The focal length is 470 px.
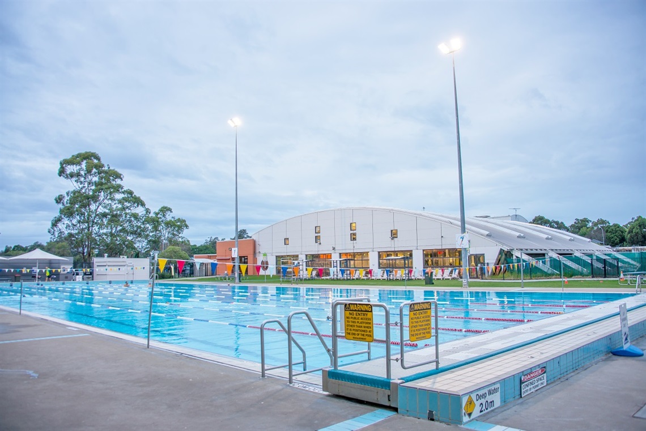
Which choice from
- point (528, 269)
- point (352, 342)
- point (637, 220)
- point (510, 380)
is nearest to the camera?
point (510, 380)

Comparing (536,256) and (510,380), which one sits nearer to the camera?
(510,380)

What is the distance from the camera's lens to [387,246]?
45719mm

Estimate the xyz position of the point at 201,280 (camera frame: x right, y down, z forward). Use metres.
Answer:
(-13.77, 7.32, 52.69)

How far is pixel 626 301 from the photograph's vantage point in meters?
14.9

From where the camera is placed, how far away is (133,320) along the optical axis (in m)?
17.8

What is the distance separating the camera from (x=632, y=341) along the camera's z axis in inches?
364

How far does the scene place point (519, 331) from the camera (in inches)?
396

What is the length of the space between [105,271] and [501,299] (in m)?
51.9

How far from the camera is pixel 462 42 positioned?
27266mm

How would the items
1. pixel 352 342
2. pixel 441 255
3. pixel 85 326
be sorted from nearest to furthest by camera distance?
pixel 352 342
pixel 85 326
pixel 441 255

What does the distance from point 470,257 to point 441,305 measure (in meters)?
21.9

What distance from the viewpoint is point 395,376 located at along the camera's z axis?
19.1 feet

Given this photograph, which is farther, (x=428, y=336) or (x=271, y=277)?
(x=271, y=277)

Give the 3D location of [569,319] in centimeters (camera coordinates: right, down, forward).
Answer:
(608, 256, 1148)

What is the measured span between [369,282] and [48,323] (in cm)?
2632

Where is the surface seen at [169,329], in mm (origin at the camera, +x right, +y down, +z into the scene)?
(-4931, 3669, 14906)

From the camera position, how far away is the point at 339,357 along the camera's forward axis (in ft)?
21.9

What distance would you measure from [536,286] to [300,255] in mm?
30278

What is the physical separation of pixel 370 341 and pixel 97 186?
71.4 m

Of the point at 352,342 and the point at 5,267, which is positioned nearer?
the point at 352,342

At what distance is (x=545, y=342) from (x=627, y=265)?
29.8 metres

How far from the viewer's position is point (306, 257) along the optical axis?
52.8 metres
